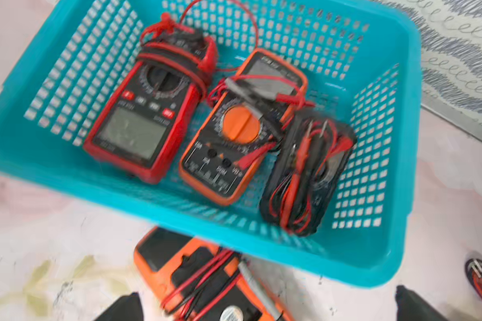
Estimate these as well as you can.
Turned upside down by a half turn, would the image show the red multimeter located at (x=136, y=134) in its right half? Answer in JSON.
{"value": "yes"}
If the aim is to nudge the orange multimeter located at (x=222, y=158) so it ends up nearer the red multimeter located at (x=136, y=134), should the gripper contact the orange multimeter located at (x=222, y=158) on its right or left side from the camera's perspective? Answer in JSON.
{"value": "right"}
